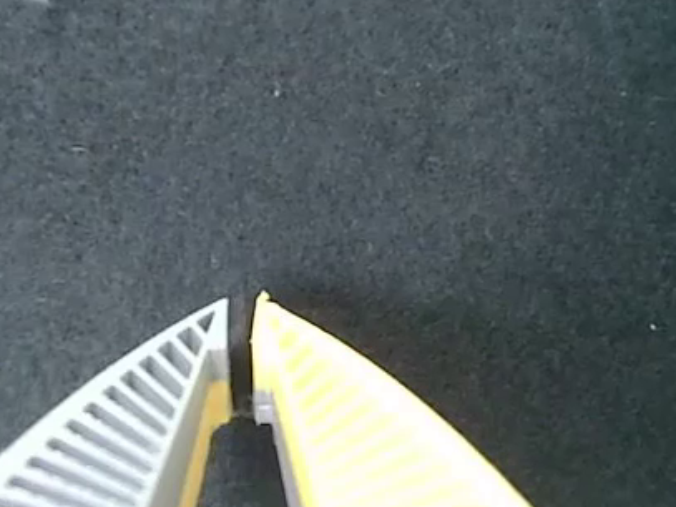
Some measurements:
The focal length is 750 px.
Seen from the camera, the surface at (17, 413) lies at a depth of 129 millimeters.
In this image, the depth of the surface at (87, 87) is roughly 127 millimeters.
The surface at (349, 24) appears at a camera distance of 130 millimeters.
The camera sees the surface at (328, 310) at a depth of 131 millimeters.
In this image, the depth of the surface at (475, 125) is roughly 132 millimeters.
